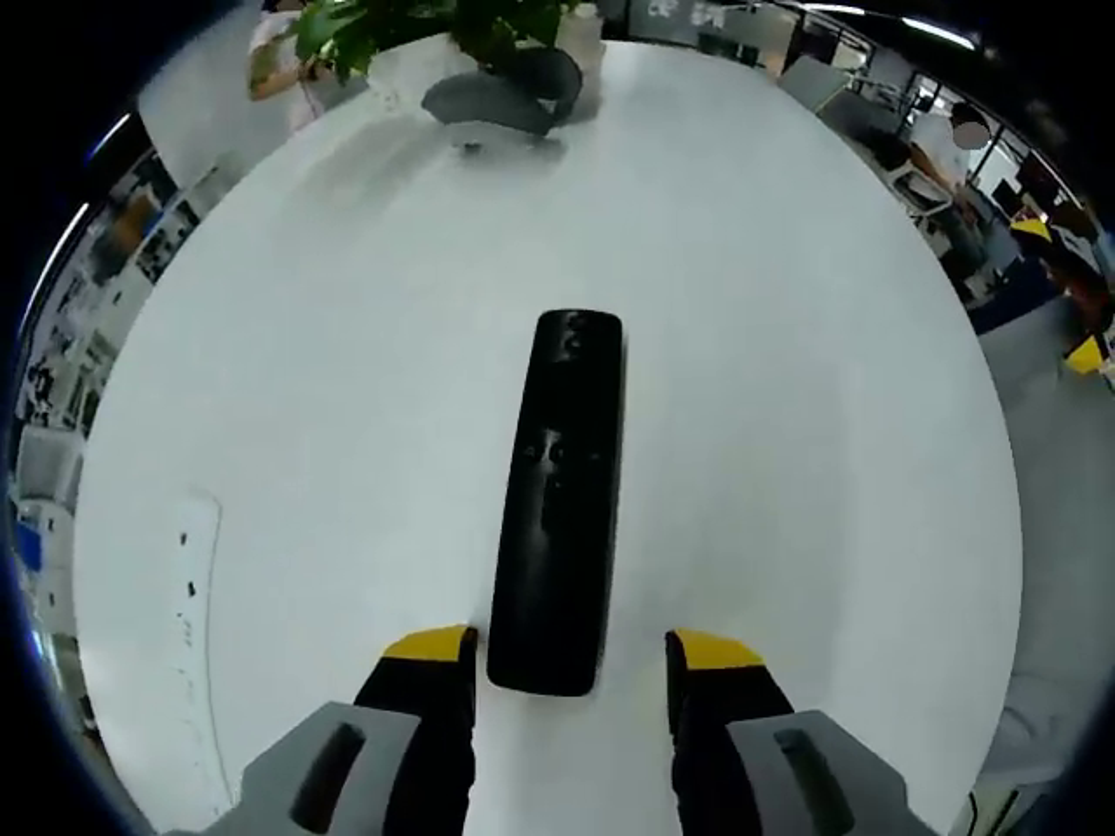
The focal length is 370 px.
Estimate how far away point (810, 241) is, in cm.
19.8
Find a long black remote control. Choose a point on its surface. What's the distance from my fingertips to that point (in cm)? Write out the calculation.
Where the fingertips would meet: pixel (569, 591), depth ≈ 12.4 cm
Long black remote control: pixel (563, 483), depth ≈ 12.5 cm
Forward = object depth - fingertip depth = 12.5 - 12.4 = 0.1 cm
Right of the fingertips ≈ -0.2 cm
Down from the fingertips ≈ -3.9 cm
Straight-line distance = √(forward² + right² + down²) = √(0.1² + (-0.2)² + (-3.9)²) = 3.9 cm
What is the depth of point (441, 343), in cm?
16.5
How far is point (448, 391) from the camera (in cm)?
15.7
